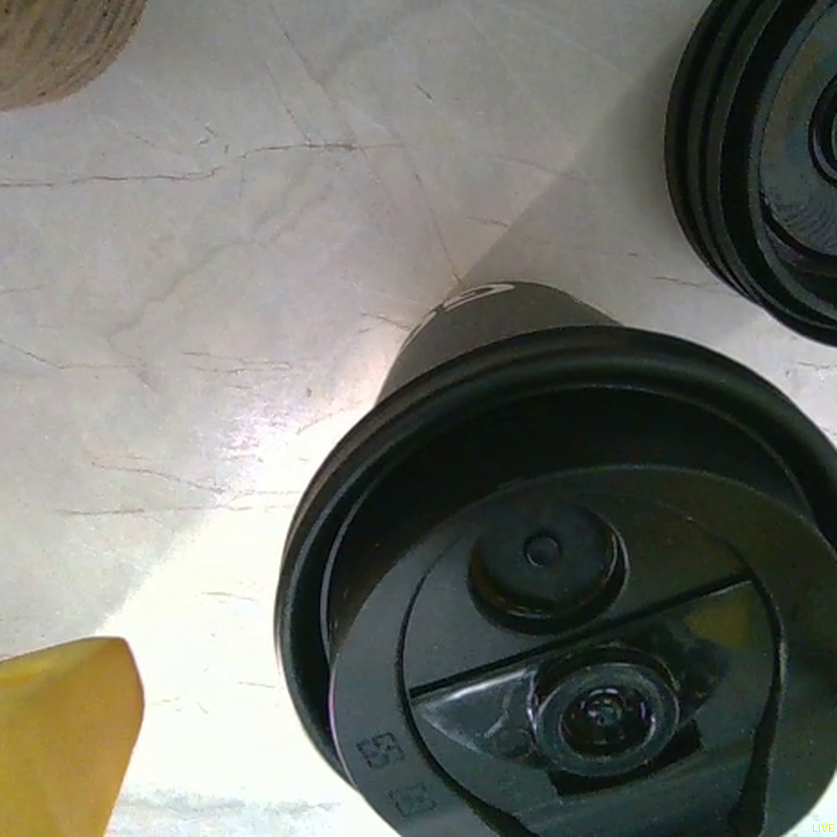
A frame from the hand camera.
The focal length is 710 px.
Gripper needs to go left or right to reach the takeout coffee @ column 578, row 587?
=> Right
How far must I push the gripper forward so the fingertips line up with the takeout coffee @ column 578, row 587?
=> 7 mm
